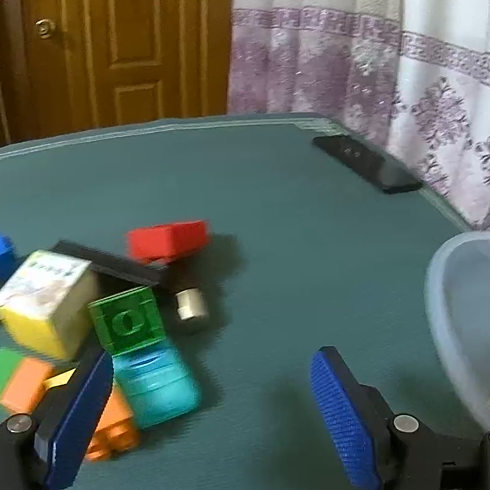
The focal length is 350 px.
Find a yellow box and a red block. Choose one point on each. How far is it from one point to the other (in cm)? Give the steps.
Yellow box: pixel (46, 300), depth ≈ 18.7 cm
Red block: pixel (167, 240), depth ≈ 22.7 cm
Offset across the image ≈ 7.6 cm
Depth offset = 22.7 - 18.7 = 4.0 cm
Straight-line distance = √(offset across the image² + depth offset²) = √(7.6² + 4.0²) = 8.6 cm
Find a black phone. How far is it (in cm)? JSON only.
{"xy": [364, 163], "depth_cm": 42.8}
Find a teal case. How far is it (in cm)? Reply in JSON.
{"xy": [158, 386], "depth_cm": 18.1}
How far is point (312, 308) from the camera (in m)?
0.245
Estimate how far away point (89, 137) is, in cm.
49.7
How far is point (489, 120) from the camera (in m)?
0.351
